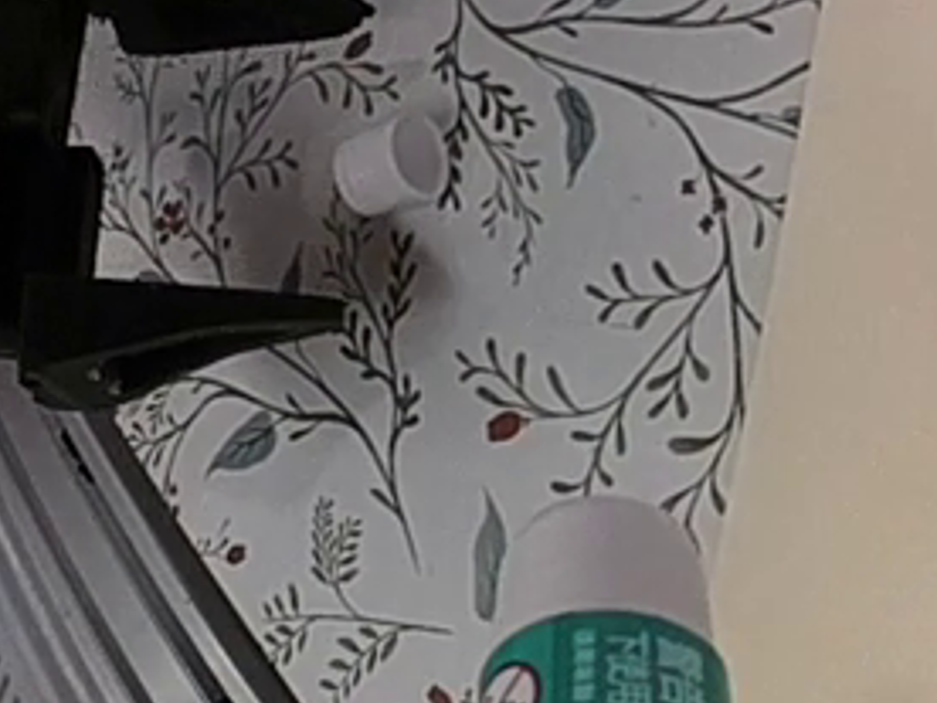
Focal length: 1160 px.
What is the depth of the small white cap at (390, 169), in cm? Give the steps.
True size ~ 2.3 cm
Edge pixels: (380, 123), (400, 209)
Apparent size = sqrt((400 - 380)**2 + (209 - 123)**2) = 88 px
Distance from the camera = focal length * true size / apparent size = 1160 * 2.3 / 88 = 30.3 cm
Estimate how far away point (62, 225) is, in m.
0.282
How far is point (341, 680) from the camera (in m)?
0.286
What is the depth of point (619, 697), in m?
0.087
